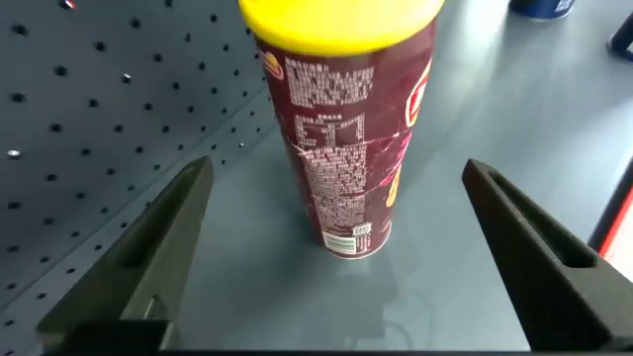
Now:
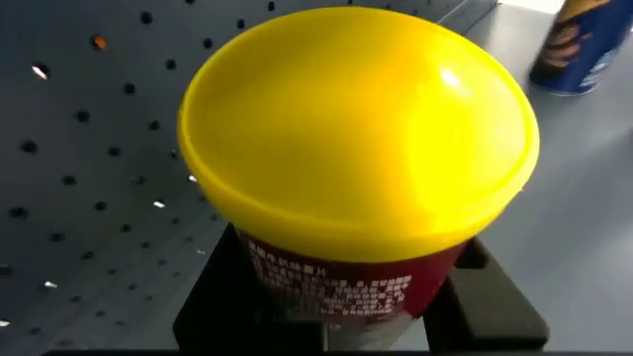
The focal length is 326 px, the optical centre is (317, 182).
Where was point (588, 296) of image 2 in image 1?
[541, 177]
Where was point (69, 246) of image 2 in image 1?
[125, 139]
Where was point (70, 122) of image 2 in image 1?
[126, 27]
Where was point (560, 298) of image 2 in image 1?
[519, 180]
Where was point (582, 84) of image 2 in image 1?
[558, 9]
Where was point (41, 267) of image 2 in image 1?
[106, 154]
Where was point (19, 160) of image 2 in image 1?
[91, 57]
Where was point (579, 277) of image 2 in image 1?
[535, 164]
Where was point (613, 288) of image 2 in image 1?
[561, 170]
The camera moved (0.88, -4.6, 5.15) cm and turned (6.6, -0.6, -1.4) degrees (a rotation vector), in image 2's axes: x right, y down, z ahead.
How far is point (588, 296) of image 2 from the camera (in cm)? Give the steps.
In image 1: (541, 177)
Lens distortion: small
With the camera's turn undone = (541, 177) rotated by (-6.6, 0.6, 1.4) degrees = (547, 220)
Shift in y = 220 - 296 = -76 px
Pixels from centre = 220 - 182 = 38 px
Depth = (focal length · move down - pixels from centre · move ahead) / shift = (326 · (-4.6) - 38 · 5.15) / (-76) = (-1499.6 - 195.7) / (-76) = -1695.3 / (-76) = 22.3 cm
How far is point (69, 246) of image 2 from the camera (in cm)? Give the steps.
In image 1: (125, 139)
Lens distortion: small
With the camera's turn undone = (125, 139) rotated by (-6.6, 0.6, 1.4) degrees = (132, 172)
Shift in y = 172 - 246 = -74 px
Pixels from centre = 172 - 182 = -10 px
Depth = (focal length · move down - pixels from centre · move ahead) / shift = (326 · (-4.6) - (-10) · 5.15) / (-74) = (-1499.6 - (-51.5)) / (-74) = -1448.1 / (-74) = 19.6 cm
